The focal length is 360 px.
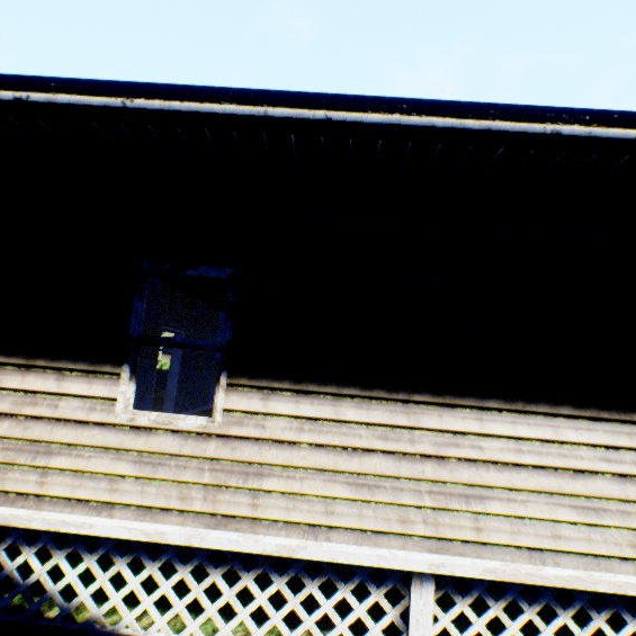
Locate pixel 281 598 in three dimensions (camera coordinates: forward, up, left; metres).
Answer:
(4.10, -3.21, 0.41)

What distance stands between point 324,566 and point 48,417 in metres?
3.02

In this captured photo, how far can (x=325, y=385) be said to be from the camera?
3.48 meters

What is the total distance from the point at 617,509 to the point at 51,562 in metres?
5.28

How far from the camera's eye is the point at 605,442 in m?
3.30

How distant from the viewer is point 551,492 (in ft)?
10.7

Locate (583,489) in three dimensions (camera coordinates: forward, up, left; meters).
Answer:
(3.26, -1.57, -2.43)

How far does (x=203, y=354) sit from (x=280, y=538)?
835cm

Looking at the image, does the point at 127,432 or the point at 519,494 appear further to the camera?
the point at 127,432

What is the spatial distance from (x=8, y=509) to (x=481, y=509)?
439cm

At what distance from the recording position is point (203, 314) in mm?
10696

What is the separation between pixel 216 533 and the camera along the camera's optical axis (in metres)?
3.28

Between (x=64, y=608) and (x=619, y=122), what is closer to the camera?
(x=619, y=122)

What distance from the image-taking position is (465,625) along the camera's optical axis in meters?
3.88

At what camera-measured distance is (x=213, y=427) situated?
3451 mm

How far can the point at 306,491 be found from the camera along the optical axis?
335cm

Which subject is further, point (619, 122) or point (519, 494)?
point (519, 494)

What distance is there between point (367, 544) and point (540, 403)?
208 cm

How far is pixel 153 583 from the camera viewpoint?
13.7 feet

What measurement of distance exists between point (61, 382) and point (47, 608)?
2.30 m

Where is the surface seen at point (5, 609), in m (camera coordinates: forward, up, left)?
(3.40, -2.74, 2.94)
